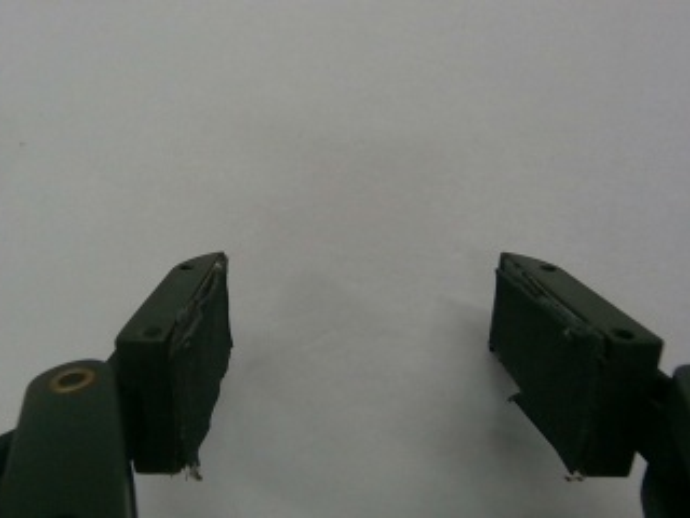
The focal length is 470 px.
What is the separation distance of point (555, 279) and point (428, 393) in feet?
0.137

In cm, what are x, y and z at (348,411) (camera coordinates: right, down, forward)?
(0.1, 3.5, 10.8)

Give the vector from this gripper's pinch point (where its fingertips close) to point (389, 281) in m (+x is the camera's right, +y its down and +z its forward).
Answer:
(0.009, -0.001, 0.010)

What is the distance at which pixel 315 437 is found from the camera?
10.5 centimetres

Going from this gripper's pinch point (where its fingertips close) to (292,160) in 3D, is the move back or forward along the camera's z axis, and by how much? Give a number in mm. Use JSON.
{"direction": "forward", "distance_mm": 30}

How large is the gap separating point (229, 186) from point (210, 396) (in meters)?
0.075

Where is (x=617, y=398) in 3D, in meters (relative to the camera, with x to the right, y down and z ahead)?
(0.038, 0.019, 0.067)

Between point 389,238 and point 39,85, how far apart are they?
13.9 centimetres

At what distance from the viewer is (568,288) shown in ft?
0.262

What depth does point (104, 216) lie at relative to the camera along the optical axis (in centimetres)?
13.4

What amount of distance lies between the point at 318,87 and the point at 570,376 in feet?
0.402

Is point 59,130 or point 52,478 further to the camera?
point 59,130

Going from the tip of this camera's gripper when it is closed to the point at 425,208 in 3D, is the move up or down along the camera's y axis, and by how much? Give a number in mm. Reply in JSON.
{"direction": "up", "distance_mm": 21}

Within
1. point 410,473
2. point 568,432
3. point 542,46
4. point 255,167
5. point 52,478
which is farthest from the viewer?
point 542,46

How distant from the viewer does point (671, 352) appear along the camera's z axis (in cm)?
11.4

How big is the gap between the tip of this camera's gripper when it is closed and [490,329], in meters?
0.034

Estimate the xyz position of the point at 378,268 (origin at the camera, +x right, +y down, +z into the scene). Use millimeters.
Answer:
(9, 3, 125)

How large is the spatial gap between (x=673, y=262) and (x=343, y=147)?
9.5 centimetres

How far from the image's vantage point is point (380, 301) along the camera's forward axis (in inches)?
4.75

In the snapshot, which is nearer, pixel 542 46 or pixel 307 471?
pixel 307 471

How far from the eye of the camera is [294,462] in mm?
102

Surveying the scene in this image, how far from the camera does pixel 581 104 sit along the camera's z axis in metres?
0.152

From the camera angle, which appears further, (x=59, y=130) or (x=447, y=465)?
(x=59, y=130)

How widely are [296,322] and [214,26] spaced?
12.5 cm

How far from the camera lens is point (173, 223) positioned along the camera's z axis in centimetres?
13.3

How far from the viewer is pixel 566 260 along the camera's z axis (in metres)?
0.126

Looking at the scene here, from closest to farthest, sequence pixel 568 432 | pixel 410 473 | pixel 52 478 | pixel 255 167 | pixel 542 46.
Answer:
pixel 52 478 → pixel 568 432 → pixel 410 473 → pixel 255 167 → pixel 542 46
